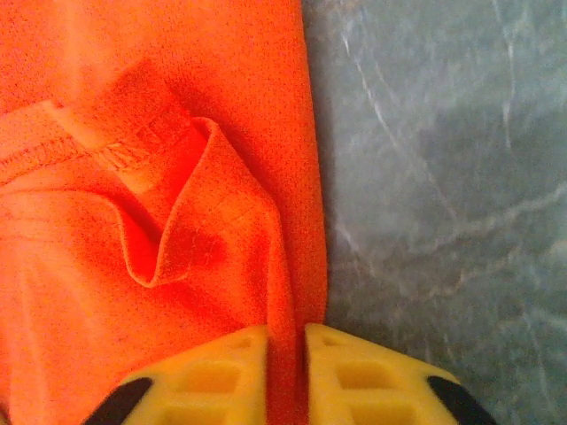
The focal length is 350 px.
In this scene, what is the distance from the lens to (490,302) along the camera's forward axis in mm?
75

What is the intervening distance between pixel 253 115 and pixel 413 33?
0.137ft

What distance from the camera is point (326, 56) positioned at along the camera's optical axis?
0.08m

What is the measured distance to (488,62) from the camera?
2.73 inches

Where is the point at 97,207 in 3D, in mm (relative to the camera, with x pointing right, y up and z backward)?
(-61, 1, -110)

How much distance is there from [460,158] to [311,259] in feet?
0.14

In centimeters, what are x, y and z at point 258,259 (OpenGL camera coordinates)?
(-0.8, -1.3, -9.3)

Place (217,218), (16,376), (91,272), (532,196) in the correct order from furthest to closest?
(16,376) → (91,272) → (217,218) → (532,196)

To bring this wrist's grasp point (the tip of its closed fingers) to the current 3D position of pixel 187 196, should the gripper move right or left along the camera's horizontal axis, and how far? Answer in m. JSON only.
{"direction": "left", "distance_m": 0.025}

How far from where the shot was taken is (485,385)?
0.08m

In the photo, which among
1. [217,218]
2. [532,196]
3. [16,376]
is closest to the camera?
[532,196]

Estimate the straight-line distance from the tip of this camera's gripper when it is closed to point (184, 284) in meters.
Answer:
0.03

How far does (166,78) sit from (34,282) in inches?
3.46

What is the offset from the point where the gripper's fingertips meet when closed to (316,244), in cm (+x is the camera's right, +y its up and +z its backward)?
(0.7, 2.6, 0.4)

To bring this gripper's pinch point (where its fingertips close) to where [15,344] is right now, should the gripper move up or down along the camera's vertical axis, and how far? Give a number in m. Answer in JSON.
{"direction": "down", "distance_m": 0.018}

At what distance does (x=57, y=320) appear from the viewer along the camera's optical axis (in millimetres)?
123

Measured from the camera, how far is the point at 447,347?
0.08 metres

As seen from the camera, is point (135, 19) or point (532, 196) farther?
point (135, 19)

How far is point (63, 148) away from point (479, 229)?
0.12 meters

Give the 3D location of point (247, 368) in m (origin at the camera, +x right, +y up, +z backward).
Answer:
(-0.008, -0.031, -0.067)

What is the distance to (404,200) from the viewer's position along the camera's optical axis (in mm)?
80

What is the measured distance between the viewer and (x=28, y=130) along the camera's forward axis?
4.30 inches

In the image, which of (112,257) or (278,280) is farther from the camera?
(112,257)

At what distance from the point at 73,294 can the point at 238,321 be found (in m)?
0.06

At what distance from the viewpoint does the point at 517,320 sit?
7.3cm

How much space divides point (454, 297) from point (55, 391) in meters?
0.14

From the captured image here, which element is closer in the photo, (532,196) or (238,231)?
(532,196)
